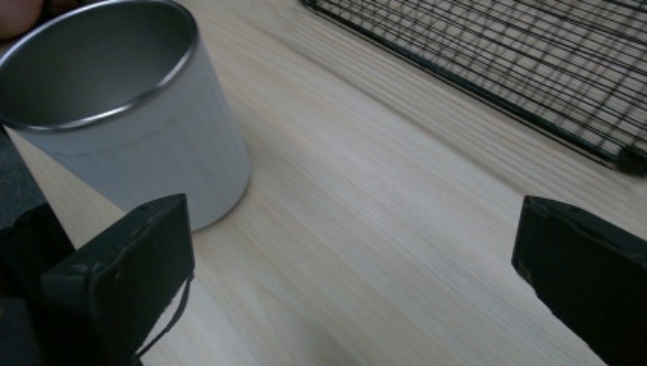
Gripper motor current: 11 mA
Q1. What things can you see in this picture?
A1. A pale cup-like container, a black wire rack, a light wooden surface and two dark gripper fingers are in view.

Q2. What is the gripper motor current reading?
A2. 11 mA

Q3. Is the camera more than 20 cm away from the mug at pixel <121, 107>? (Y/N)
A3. N

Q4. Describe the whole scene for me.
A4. The camera looks down at a light wood-grain surface between two dark gripper fingers. An open, pale container with a shiny rim stands at the upper left, and a black wire grid lies at the upper right. The middle of the surface is clear.

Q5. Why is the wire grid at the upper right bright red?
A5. The wire grid isn't red; it is black.

